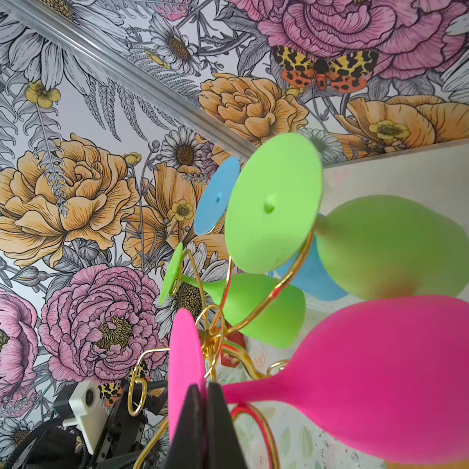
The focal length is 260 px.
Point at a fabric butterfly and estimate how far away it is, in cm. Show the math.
Pixel: (346, 70)
Edge pixels: (284, 68), (370, 72)
Apparent span = sqrt((370 - 284)^2 + (72 - 68)^2) = 86 px
Real span ≈ 12.9 cm
Depth = focal length * real span / apparent span = 260 * 12.9 / 86 = 39.0 cm
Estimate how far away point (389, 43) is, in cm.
33.4
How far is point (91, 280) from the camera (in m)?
0.69
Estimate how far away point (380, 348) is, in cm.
11.9
